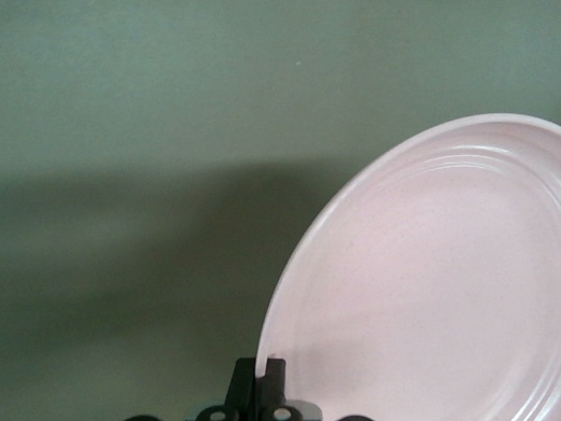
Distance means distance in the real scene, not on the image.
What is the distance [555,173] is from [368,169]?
0.09 metres

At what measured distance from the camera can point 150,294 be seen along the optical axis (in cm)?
31.8

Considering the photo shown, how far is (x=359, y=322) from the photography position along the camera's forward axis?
0.535 ft

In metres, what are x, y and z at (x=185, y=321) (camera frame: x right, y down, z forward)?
(-0.076, 0.090, 0.334)

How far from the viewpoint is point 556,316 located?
0.19m

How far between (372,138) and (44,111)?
25.1 centimetres

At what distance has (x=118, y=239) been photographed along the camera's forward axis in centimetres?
30.1

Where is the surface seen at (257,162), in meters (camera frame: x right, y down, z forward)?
(-0.018, -0.038, 0.331)

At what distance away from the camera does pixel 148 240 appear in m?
0.31

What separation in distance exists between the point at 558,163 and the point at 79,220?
0.28m

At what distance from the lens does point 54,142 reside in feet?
0.90

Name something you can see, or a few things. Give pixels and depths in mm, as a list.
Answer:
- pink plate (453, 297): 175 mm

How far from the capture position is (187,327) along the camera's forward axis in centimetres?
33.6

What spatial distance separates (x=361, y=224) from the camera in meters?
0.15

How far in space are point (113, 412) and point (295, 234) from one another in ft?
0.67

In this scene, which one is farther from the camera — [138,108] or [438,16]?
[438,16]

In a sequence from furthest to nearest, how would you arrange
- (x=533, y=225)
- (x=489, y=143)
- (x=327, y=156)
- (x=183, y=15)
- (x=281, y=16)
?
1. (x=327, y=156)
2. (x=281, y=16)
3. (x=183, y=15)
4. (x=533, y=225)
5. (x=489, y=143)

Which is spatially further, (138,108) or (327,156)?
(327,156)
